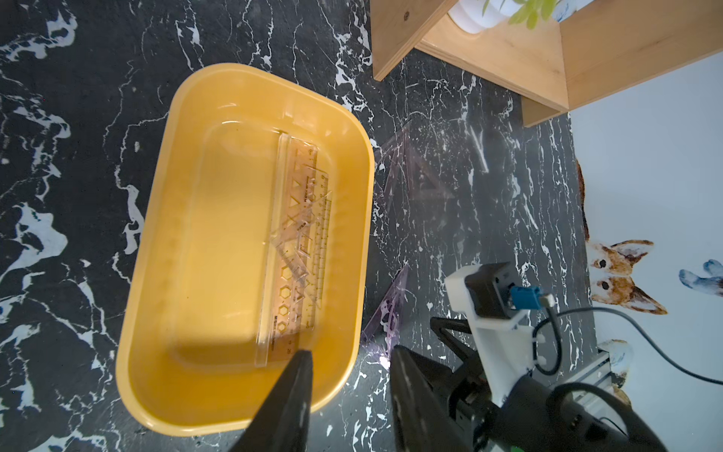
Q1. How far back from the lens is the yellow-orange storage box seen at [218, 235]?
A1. 23.1 centimetres.

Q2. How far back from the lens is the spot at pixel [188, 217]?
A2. 22.0 centimetres.

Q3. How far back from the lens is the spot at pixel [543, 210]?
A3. 50.7 centimetres.

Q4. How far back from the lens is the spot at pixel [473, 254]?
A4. 39.7 centimetres.

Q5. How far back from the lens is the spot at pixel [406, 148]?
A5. 35.0 centimetres.

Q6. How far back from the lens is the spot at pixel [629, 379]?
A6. 55.9 centimetres.

